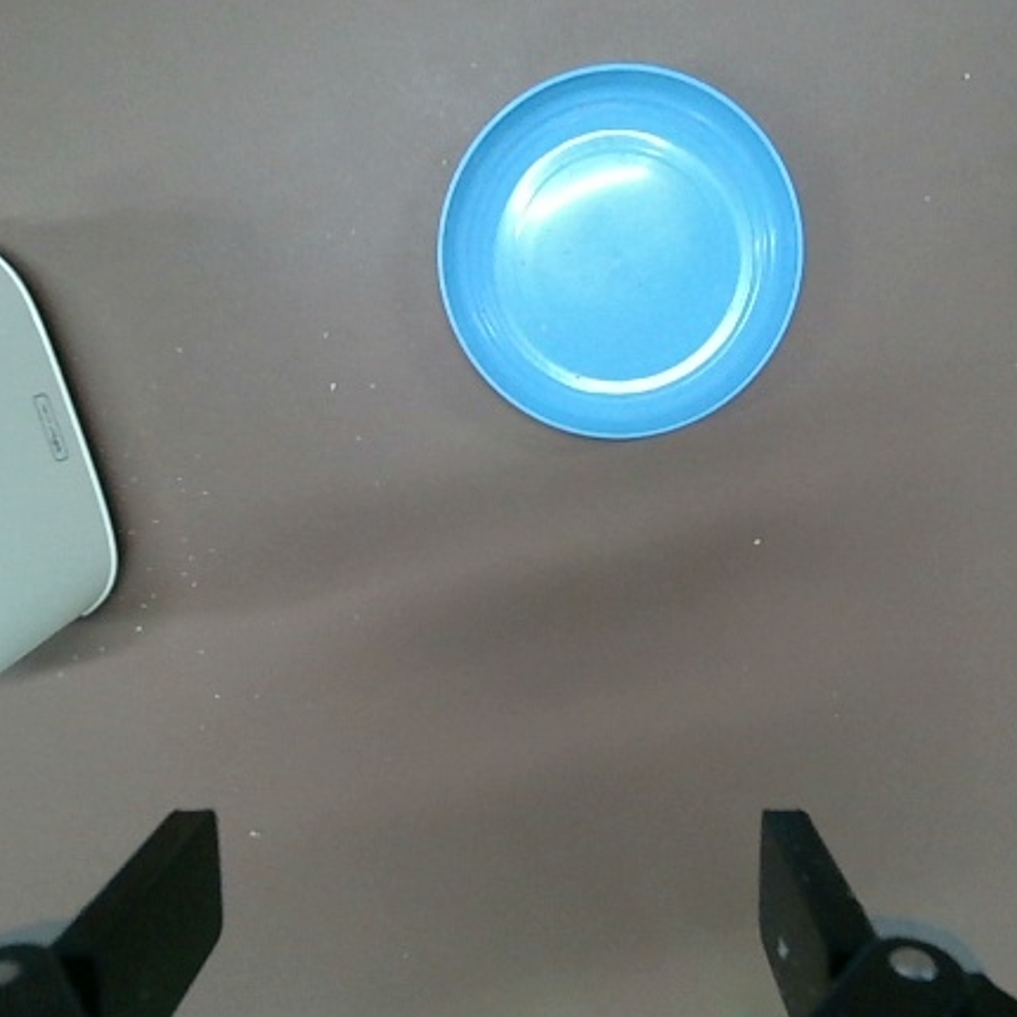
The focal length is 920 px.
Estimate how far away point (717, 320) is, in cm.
52.0
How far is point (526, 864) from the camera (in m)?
0.611
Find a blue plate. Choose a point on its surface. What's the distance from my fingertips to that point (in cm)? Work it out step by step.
Where the fingertips would meet: at (494, 827), depth ≈ 16.4 cm
Blue plate: at (620, 228), depth ≈ 51.0 cm
Ahead = object depth - fingertip depth = 51.0 - 16.4 = 34.6 cm
Right of the fingertips ≈ 4.9 cm
Down from the fingertips ≈ -20.3 cm
Straight-line distance = √(ahead² + right² + down²) = √(34.6² + 4.9² + (-20.3)²) = 40.4 cm
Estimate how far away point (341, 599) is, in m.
0.567
